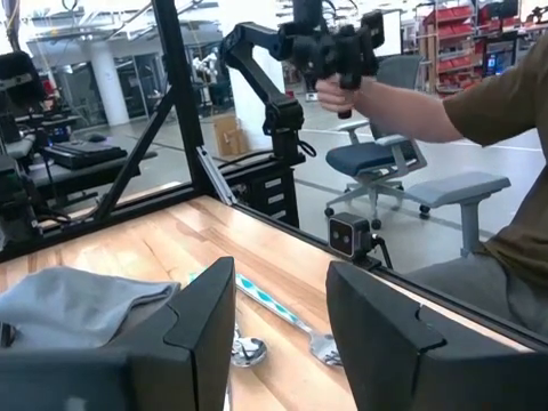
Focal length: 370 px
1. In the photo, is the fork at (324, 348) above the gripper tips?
nope
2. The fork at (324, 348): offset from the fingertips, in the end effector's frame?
0.058 meters to the right, 0.174 meters down and 0.170 meters forward
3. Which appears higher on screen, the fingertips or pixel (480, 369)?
the fingertips
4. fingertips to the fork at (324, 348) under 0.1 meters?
nope
